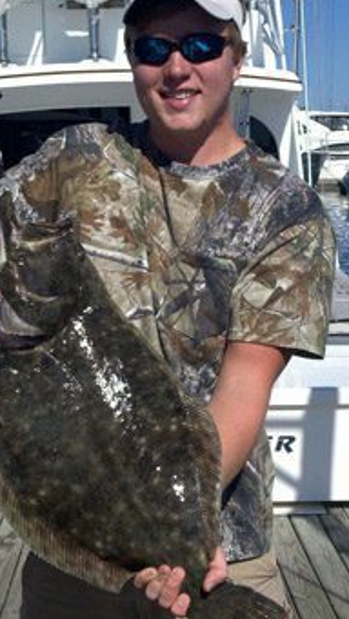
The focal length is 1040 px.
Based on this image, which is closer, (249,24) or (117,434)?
(117,434)

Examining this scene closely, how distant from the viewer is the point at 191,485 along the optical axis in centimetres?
200

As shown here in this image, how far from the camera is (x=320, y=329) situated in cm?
220

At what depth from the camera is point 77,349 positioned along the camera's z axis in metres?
2.07

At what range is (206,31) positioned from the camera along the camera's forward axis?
7.28ft

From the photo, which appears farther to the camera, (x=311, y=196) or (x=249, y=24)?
(x=249, y=24)

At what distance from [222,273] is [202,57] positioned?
0.45m

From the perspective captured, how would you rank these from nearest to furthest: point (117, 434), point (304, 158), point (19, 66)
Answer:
point (117, 434), point (19, 66), point (304, 158)

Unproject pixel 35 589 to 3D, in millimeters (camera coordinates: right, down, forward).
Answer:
(-310, 623, 2277)

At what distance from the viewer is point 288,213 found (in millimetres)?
2214

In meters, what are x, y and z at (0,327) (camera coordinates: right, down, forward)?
(-0.35, 0.04, 2.07)

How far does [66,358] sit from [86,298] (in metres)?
0.13

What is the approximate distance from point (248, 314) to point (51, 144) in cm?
57

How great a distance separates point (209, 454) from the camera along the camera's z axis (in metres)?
2.02

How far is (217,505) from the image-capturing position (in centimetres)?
201

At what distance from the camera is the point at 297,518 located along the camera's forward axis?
5.70 metres

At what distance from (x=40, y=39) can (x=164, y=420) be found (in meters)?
7.05

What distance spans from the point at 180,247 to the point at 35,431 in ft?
1.66

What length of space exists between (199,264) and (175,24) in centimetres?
50

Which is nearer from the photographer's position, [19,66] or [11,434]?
[11,434]

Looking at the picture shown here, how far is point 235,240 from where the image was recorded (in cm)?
221

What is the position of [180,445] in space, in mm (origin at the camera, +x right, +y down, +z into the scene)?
(12, 266, 2014)

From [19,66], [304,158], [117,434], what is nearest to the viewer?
[117,434]
